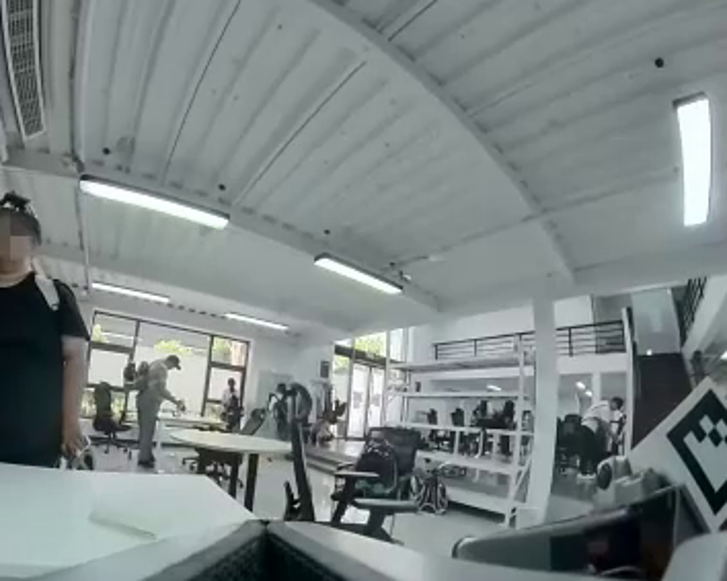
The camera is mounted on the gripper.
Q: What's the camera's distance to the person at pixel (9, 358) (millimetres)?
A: Roughly 574 mm.
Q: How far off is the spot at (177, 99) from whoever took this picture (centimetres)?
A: 176.7 cm or so.
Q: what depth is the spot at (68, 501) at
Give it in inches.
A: Roughly 14.2 in from the viewpoint.
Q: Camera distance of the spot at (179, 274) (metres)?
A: Around 3.995 m.
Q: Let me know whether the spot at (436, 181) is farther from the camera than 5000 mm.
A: No.
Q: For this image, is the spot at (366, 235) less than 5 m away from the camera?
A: Yes.
